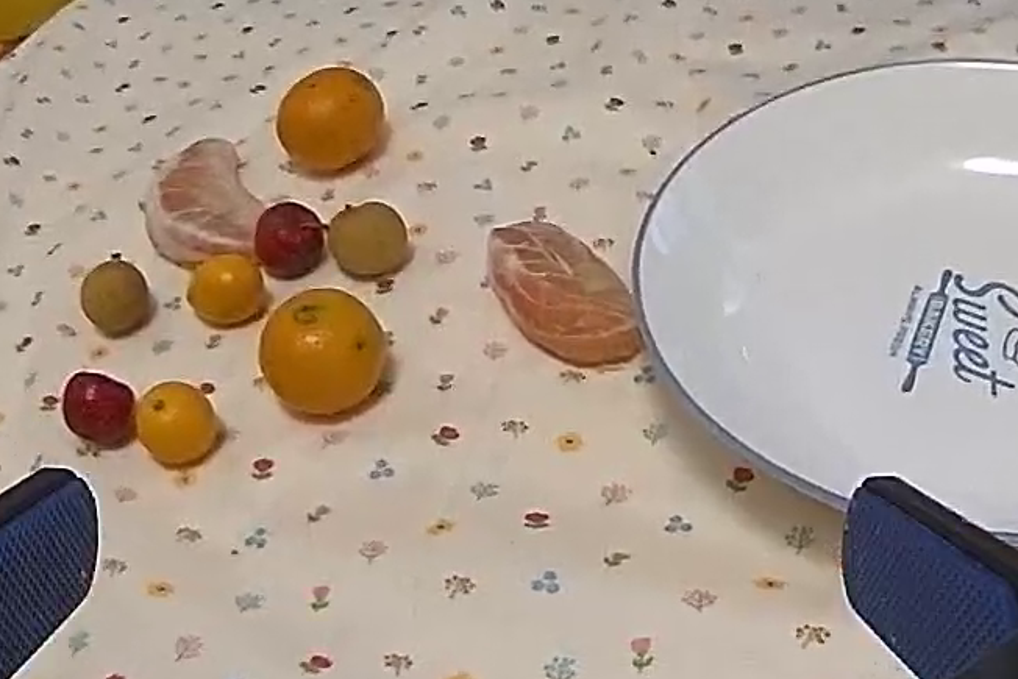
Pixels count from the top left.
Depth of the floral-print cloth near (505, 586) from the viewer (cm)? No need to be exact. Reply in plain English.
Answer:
The estimated depth of the floral-print cloth near (505, 586) from the camera is 29 cm.
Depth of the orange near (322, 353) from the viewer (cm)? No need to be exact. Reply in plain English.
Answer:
The estimated depth of the orange near (322, 353) from the camera is 35 cm.
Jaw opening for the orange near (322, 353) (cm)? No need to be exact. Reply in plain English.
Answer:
Width-wise, the orange near (322, 353) comes in at 4 cm.
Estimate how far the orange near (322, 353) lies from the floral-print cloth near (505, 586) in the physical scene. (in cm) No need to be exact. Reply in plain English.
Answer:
The 3D distance between the floral-print cloth near (505, 586) and the orange near (322, 353) comes to 9 cm.
